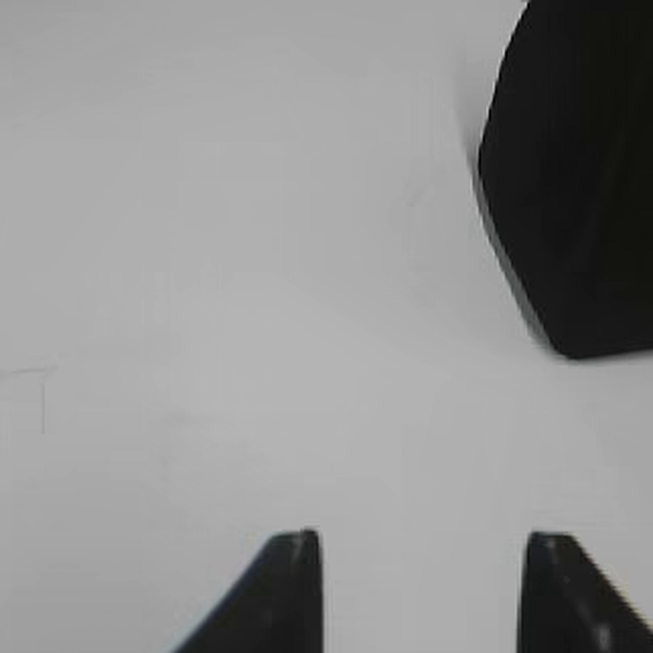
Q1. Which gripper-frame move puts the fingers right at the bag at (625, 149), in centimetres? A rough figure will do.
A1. Right by 8 centimeters, up by 0 centimeters, forward by 30 centimeters

